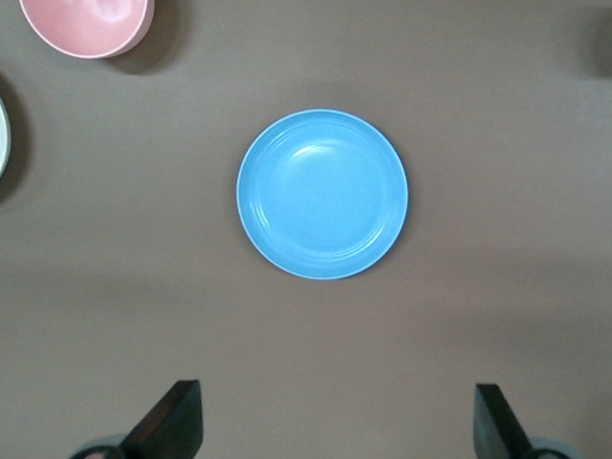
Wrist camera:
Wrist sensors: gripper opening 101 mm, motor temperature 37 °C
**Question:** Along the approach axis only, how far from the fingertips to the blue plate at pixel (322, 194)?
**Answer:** ~400mm

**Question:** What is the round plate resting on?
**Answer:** The plate is resting on a plain grey-brown surface.

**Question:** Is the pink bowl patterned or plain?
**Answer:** Plain, with a smooth glossy finish

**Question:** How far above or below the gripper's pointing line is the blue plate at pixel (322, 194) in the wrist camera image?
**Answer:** up by 51mm

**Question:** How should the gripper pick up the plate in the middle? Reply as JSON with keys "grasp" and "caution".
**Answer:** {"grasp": "pinch the rim from one side", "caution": "grip gently and keep it level"}

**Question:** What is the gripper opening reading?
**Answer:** 101 mm

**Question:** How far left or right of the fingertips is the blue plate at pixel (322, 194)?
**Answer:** left by 46mm

